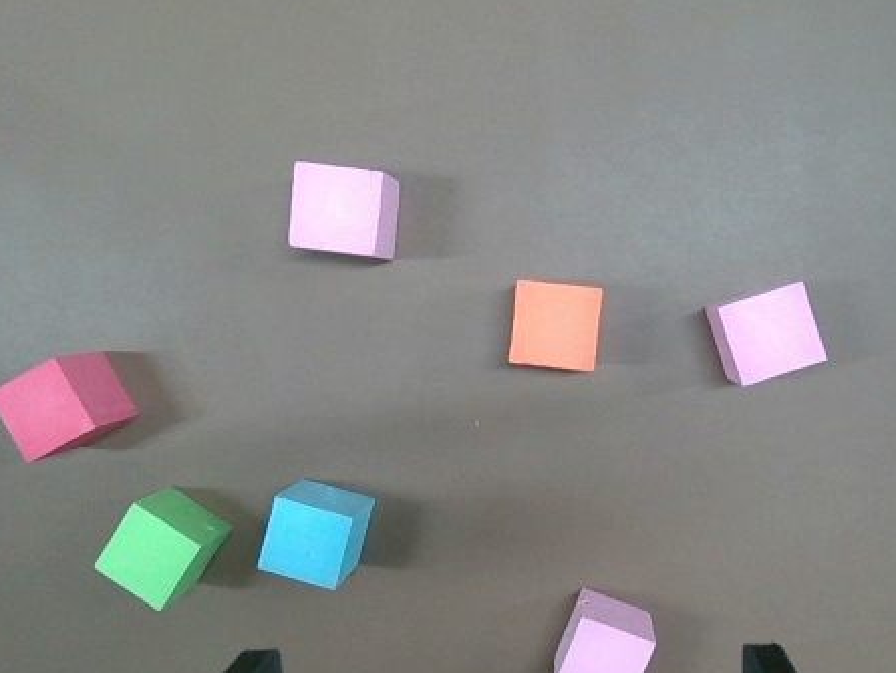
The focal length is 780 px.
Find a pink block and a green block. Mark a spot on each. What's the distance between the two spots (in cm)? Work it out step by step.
Pink block: at (609, 641), depth ≈ 57.2 cm
Green block: at (162, 549), depth ≈ 57.8 cm
Gap across the image ≈ 34.0 cm
Depth gap = 57.8 − 57.2 = 0.6 cm
Total distance = √(gap across the image² + depth gap²) = √(34.0² + 0.6²) = 34.0 cm
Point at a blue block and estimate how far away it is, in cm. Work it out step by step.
Position in the image: (317, 524)
Edge pixels: (303, 582), (329, 486)
Size in pixels = √((329 − 303)² + (582 − 486)²) = 99 px
Real size ≈ 7.4 cm
Distance = focal length × real size / size in pixels = 780 × 7.4 / 99 = 58.3 cm
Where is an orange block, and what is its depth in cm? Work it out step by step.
Position in the image: (554, 317)
Edge pixels: (515, 321), (599, 330)
Size in pixels = √((599 − 515)² + (330 − 321)²) = 84 px
Real size ≈ 6.0 cm
Distance = focal length × real size / size in pixels = 780 × 6.0 / 84 = 55.7 cm
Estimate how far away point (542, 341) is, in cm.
55.6
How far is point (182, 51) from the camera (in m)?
0.601
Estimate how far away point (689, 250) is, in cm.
60.4
